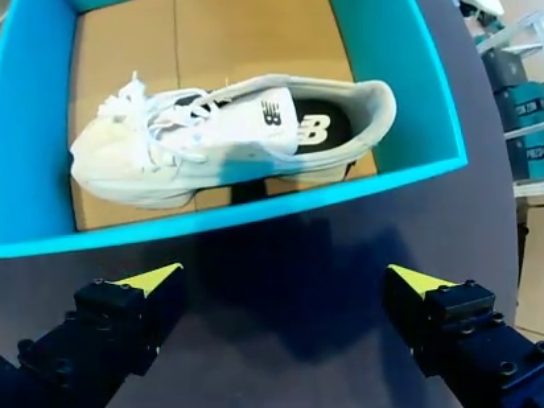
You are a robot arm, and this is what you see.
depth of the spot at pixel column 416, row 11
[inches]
That's 7.0 in.
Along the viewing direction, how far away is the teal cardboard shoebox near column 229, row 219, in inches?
The camera is 5.9 in from the teal cardboard shoebox near column 229, row 219.
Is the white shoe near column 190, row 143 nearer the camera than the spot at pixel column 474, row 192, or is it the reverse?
It's the white shoe near column 190, row 143.
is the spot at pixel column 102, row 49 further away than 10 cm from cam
Yep.
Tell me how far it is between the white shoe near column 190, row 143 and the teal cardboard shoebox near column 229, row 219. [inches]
Just about 2.8 in.
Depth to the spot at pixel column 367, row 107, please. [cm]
20.9 cm or so.
